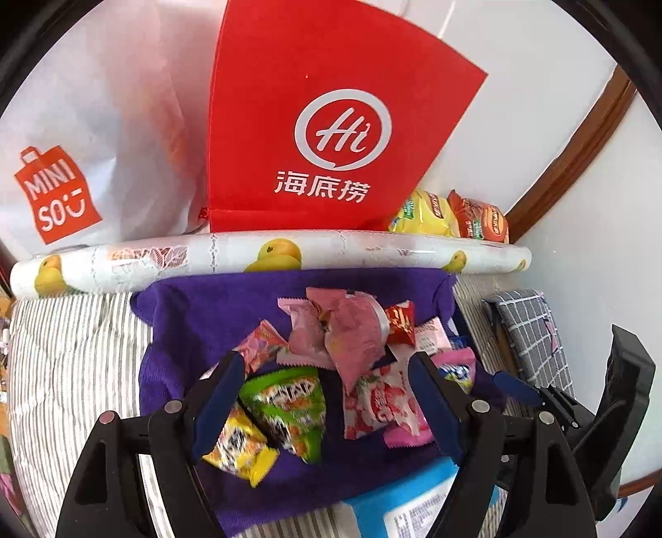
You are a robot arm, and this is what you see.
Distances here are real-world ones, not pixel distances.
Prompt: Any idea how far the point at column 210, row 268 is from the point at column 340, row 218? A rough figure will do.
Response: I get 15 cm.

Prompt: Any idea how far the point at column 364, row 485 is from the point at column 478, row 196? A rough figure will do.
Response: I get 57 cm.

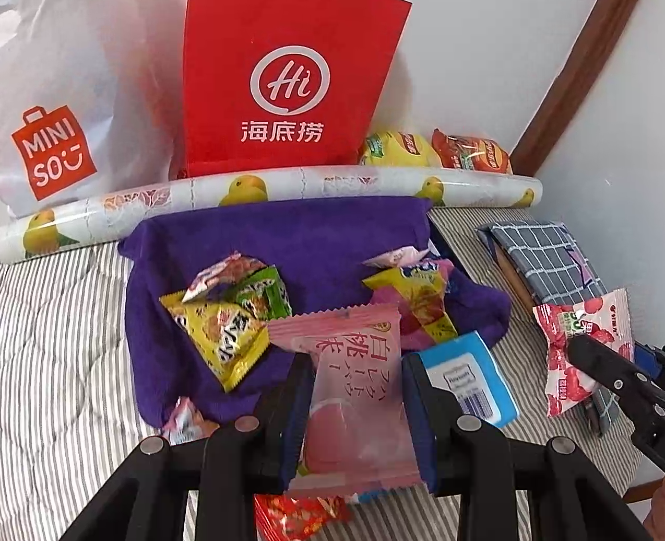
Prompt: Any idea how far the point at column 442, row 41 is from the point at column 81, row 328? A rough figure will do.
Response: I get 61 cm.

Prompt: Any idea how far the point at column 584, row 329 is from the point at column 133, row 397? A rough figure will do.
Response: I get 33 cm.

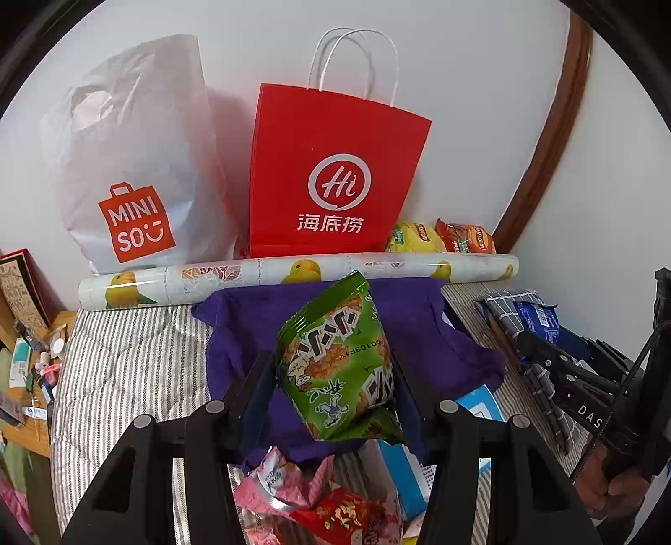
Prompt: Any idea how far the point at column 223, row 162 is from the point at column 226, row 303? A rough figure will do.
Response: I get 23 cm.

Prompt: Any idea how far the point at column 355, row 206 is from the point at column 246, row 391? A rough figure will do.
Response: I get 31 cm.

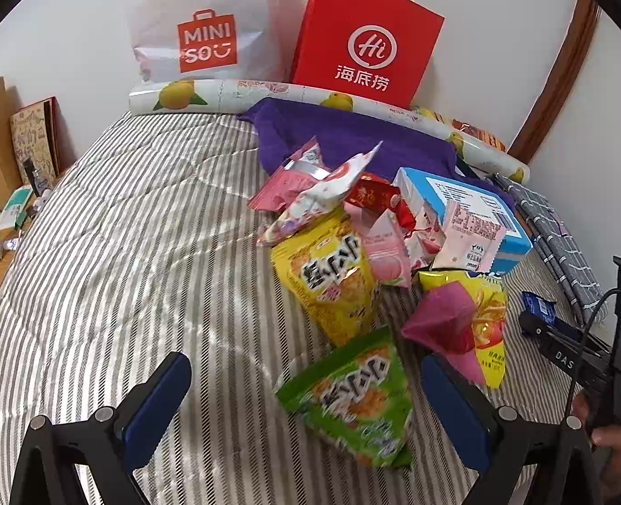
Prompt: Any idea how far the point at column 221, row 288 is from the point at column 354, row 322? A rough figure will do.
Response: I get 9 cm.

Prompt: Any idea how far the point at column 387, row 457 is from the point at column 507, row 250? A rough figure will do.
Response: I get 24 cm.

